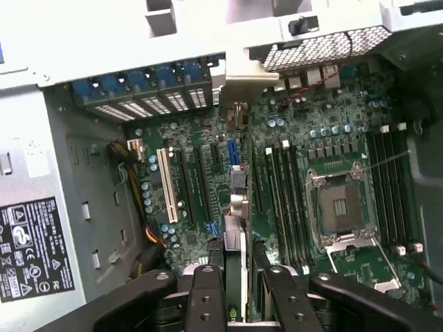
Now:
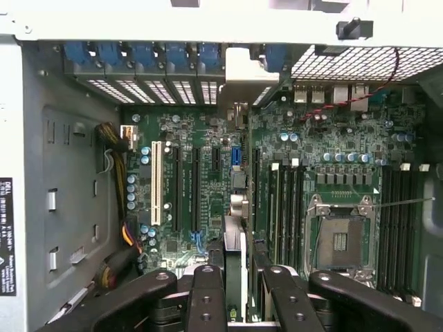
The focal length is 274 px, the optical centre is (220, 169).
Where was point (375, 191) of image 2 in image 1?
[363, 156]
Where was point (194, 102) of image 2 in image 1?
[186, 108]
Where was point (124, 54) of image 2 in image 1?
[122, 80]
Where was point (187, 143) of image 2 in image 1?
[188, 145]
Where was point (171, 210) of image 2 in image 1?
[185, 207]
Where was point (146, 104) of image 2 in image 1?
[145, 118]
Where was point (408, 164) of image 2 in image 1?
[387, 126]
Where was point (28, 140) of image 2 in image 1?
[60, 164]
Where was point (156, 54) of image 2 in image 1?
[147, 76]
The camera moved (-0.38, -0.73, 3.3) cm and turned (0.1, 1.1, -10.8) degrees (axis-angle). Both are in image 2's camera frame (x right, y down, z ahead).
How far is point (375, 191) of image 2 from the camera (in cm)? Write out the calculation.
Match in image 1: (363, 156)
Lens distortion: small
Corrected for the turn = (363, 156) rotated by (-0.1, -1.1, 10.8) degrees = (356, 183)
Shift in x = 356 − 375 = -19 px
Pixels from centre = 356 − 220 = 136 px
Depth = (focal length × move right − pixels from centre × move ahead) / shift = (274 × (-0.38) − 136 × 3.3) / (-19) = (-104.12 − 448.8) / (-19) = -552.92 / (-19) = 29.1 cm
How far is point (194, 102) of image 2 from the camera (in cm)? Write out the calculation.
Match in image 1: (186, 108)
Lens distortion: small
Corrected for the turn = (186, 108) rotated by (-0.1, -1.1, 10.8) degrees = (193, 103)
Shift in x = 193 − 194 = -1 px, too small to triangulate
Estimated depth ≈ 26.5 cm
